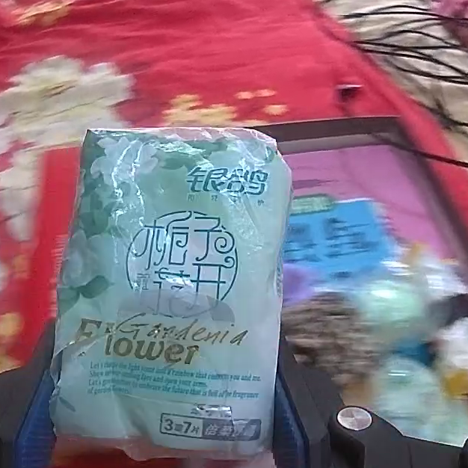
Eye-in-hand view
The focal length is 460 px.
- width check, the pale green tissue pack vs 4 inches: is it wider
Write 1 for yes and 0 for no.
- 0
